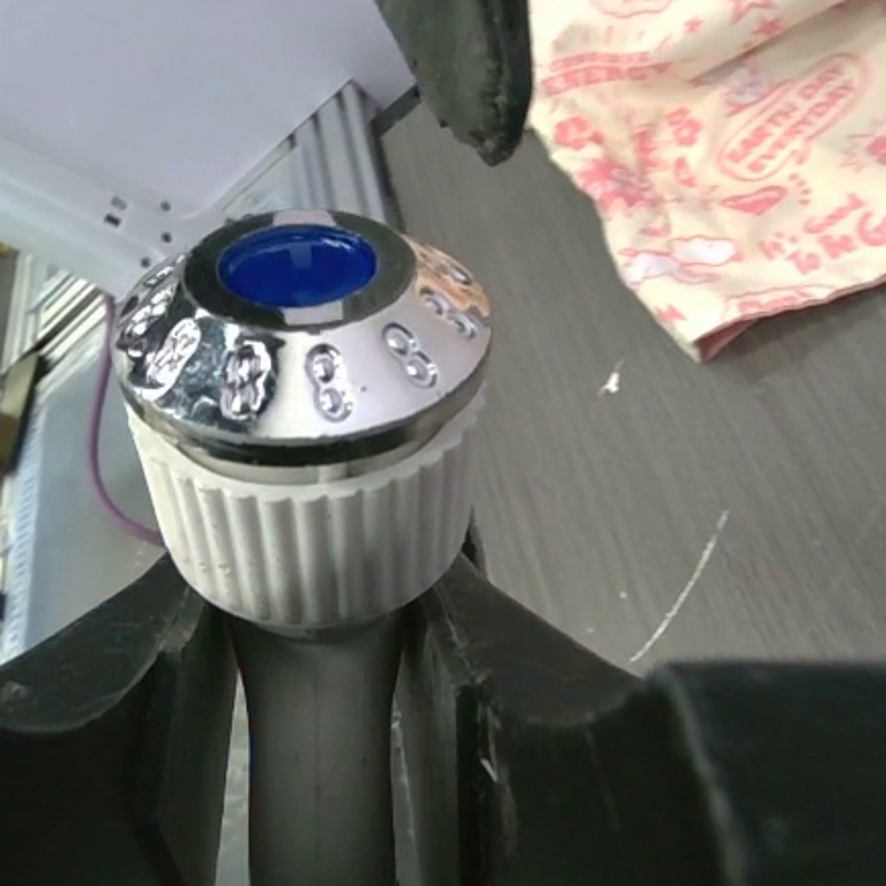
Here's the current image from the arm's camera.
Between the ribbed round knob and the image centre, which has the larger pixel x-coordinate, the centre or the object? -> the centre
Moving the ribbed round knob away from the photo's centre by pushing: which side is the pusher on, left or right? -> right
